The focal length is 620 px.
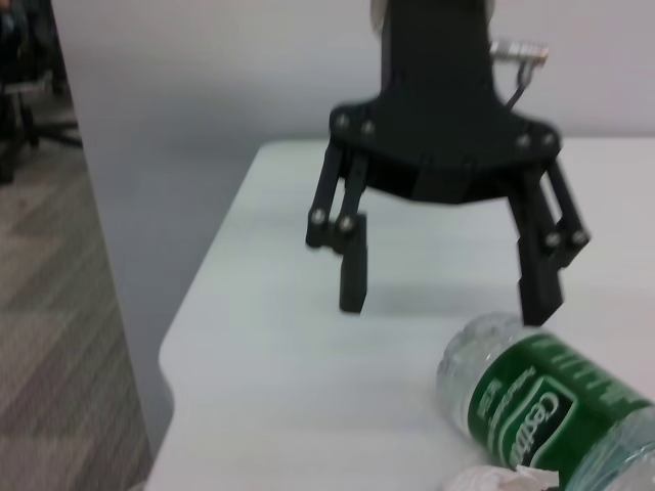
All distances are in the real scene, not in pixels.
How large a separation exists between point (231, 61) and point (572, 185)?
1.216ft

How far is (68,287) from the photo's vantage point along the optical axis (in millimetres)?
1913

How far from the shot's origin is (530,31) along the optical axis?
2.163ft

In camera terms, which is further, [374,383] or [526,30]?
[526,30]

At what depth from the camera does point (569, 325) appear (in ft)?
1.250

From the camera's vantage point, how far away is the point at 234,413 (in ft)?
1.051

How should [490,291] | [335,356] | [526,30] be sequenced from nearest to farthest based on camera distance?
[335,356] < [490,291] < [526,30]

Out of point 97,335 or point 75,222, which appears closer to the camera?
point 97,335

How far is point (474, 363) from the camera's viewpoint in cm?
27.2

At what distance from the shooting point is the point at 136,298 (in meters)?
0.822

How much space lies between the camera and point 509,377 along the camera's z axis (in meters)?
0.256

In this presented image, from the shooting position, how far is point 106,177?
0.740 meters

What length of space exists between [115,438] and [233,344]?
1128mm

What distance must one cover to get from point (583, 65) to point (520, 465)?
54.4 cm

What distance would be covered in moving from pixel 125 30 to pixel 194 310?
1.278ft

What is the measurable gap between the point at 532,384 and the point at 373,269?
8.18 inches

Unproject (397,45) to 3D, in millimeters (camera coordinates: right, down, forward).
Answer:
(27, -86, 265)

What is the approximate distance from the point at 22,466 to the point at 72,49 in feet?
3.221

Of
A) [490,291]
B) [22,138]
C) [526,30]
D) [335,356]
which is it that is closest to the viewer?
[335,356]

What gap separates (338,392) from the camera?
0.332m

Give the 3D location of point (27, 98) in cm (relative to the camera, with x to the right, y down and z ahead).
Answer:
(-176.4, -85.2, 359.5)

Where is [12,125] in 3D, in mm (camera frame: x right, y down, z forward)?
(-1604, -608, 3122)
